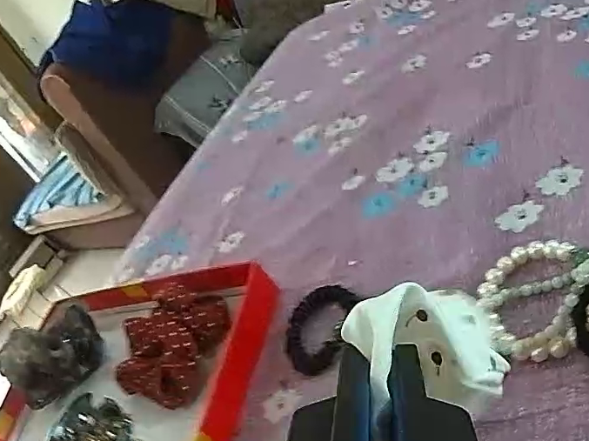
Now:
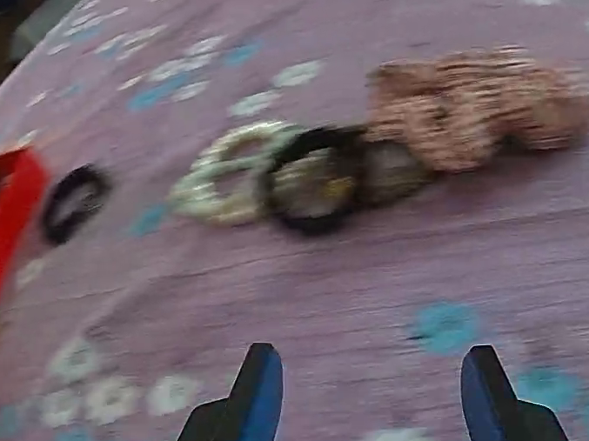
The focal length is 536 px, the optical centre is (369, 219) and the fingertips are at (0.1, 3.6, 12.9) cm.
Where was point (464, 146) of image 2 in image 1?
out of view
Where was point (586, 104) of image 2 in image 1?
out of view
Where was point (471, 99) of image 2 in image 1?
out of view
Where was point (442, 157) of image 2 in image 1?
out of view
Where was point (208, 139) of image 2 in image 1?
[478, 258]
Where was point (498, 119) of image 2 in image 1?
out of view
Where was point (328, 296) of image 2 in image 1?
out of view
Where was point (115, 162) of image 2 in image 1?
[364, 280]
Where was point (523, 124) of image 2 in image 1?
out of view
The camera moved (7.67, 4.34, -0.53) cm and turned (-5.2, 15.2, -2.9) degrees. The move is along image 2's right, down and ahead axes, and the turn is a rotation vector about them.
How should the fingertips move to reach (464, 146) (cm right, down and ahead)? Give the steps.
Same point in image 1: out of view, so can't triangulate
Estimated depth ≈ 20.3 cm
Right of the camera = (x − centre x) × depth ÷ focal length = (464 − 369) × 20.3 ÷ 536 = 3.6 cm
Down from the camera = (y − centre y) × depth ÷ focal length = (146 − 219) × 20.3 ÷ 536 = -2.8 cm
Offset = (right, down, depth) − fingertips = (3.6, -2.8, 20.3) − (0.1, 3.6, 12.9) = (3.5, -6.4, 7.4) cm
Is that point where the fingertips would close? no
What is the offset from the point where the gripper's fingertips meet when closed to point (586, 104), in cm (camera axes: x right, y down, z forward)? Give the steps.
Same point in image 1: out of view, so can't triangulate
Estimated depth ≈ 20.9 cm
Right of the camera ≈ 9.2 cm
Down from the camera ≈ -4.8 cm
Offset = (right, down, depth) − fingertips = (9.2, -4.8, 20.9) − (0.1, 3.6, 12.9) = (9.1, -8.4, 8.0) cm
Is that point where the fingertips would close? no
